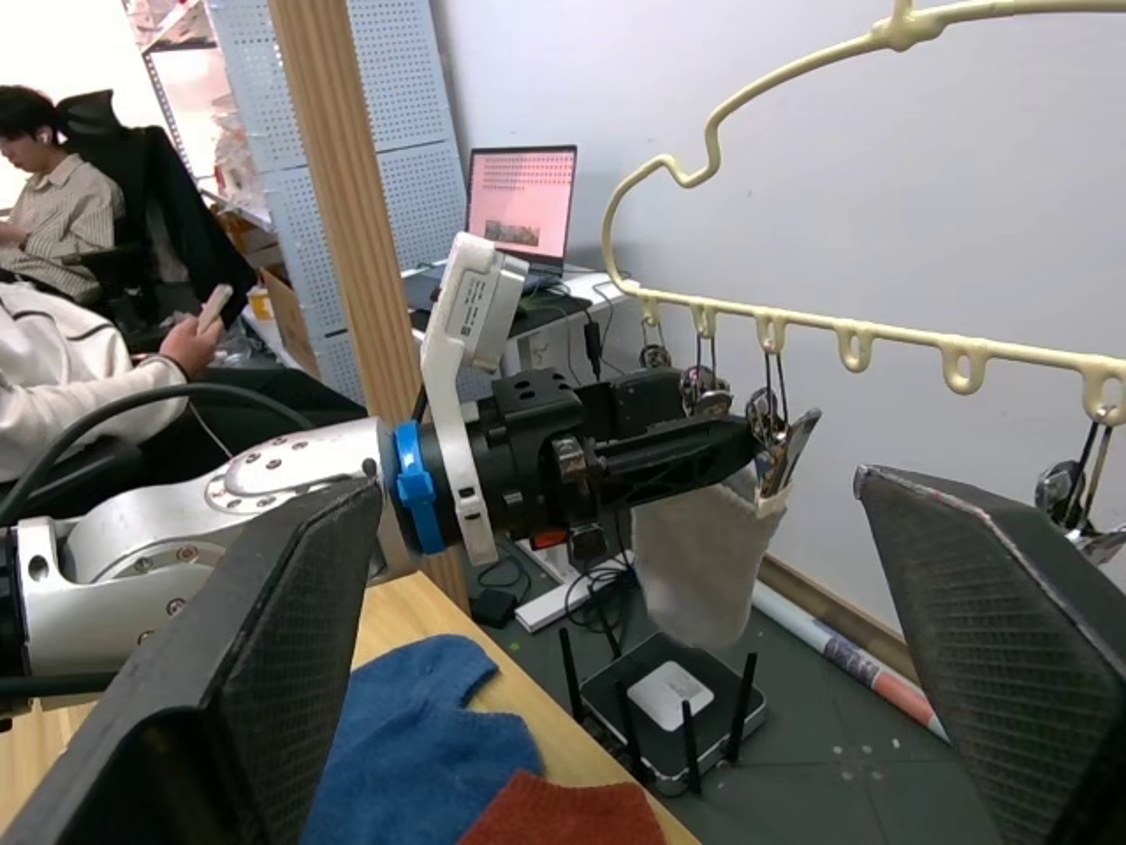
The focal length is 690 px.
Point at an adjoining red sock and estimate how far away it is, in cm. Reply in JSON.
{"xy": [533, 810], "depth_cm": 33.2}
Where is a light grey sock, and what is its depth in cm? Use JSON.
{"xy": [701, 541], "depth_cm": 30.5}
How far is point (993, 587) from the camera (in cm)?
7.4
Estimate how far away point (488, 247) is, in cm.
23.0
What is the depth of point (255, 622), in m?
0.067
